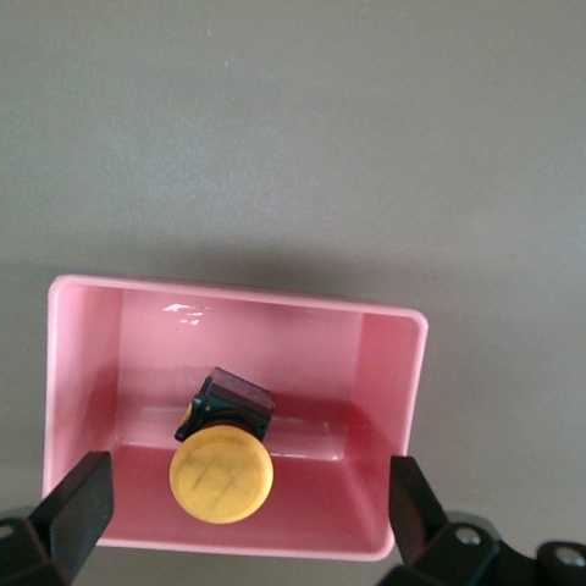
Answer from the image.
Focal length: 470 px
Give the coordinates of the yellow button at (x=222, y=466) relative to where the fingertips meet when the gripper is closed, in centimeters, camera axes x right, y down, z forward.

(-1.3, 0.5, 1.3)

